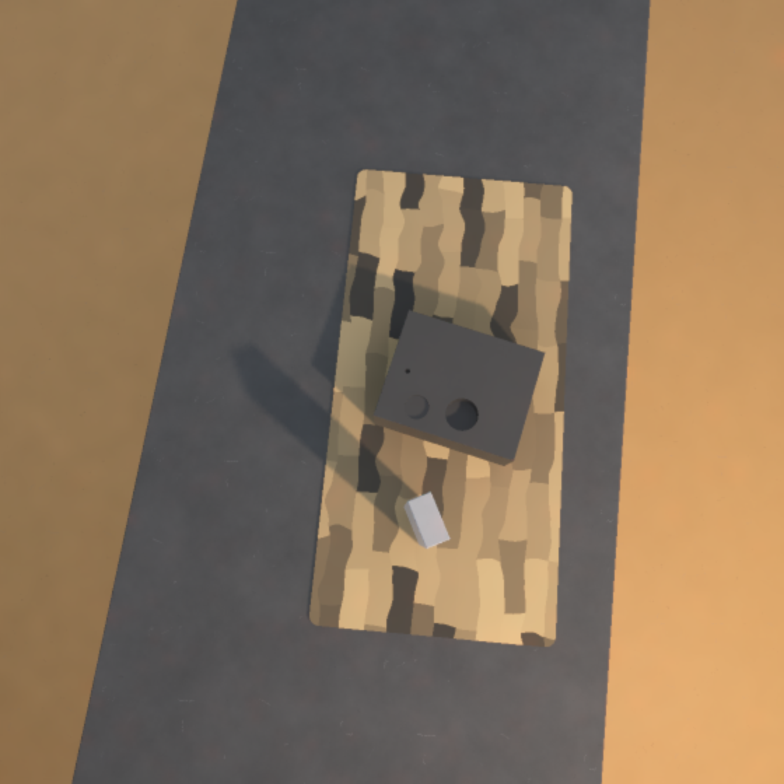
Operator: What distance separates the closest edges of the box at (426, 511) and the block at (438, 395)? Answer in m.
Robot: 0.07
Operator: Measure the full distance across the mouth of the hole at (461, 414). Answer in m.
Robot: 0.04
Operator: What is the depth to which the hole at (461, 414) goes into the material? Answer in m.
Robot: 0.02
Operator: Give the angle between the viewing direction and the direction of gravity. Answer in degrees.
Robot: 12
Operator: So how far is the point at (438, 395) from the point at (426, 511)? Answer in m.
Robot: 0.17
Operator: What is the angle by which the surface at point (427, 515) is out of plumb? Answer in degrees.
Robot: 90
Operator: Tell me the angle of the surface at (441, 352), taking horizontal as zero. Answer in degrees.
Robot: 0
